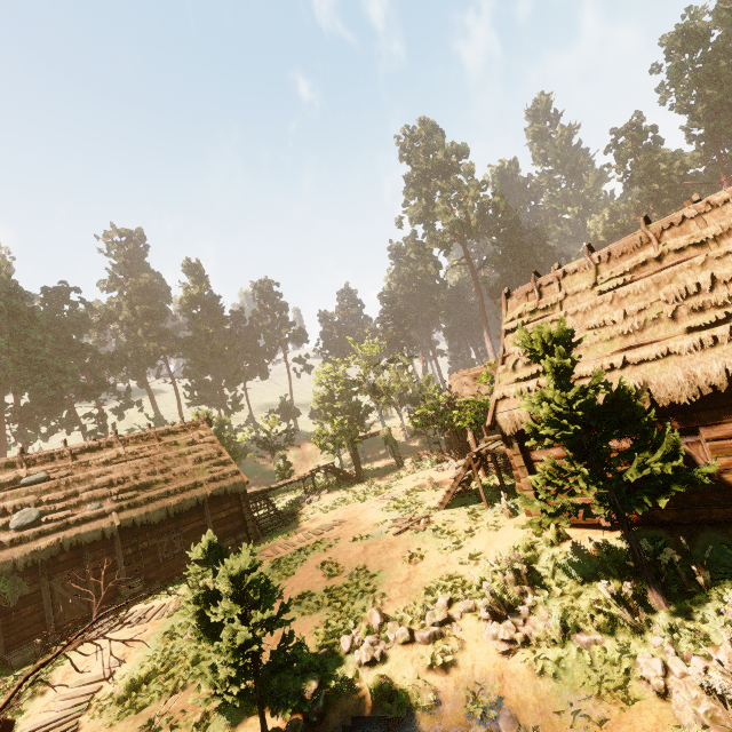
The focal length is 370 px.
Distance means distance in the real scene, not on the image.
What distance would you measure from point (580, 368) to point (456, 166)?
2528 inches

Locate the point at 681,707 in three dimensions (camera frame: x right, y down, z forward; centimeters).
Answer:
(500, 541, 580)

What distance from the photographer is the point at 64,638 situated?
45.0ft

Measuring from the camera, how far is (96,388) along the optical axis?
1676 inches

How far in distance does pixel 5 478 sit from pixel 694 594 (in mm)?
25169

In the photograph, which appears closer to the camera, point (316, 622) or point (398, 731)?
point (398, 731)

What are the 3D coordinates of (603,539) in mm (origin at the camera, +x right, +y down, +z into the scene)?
(6018, 4394, 9281)

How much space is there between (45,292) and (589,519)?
204ft

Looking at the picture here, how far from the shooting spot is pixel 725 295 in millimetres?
8531

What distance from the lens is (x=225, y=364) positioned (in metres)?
60.2

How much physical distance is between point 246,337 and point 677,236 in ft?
200

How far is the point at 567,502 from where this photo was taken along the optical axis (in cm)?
838

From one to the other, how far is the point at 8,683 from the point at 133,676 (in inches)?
169

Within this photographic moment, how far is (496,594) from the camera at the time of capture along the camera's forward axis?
31.3ft

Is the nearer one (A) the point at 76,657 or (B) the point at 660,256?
(B) the point at 660,256

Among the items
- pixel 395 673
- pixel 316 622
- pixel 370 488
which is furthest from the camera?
pixel 370 488

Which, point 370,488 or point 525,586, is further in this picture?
point 370,488

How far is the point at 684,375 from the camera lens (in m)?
8.23

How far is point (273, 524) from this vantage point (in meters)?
21.8

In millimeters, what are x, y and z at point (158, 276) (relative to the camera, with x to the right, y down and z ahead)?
(-36903, -15961, 65062)

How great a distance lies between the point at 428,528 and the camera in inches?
548

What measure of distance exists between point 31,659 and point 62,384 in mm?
34122

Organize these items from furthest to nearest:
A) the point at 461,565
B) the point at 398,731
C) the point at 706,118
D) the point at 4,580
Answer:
the point at 706,118, the point at 4,580, the point at 461,565, the point at 398,731
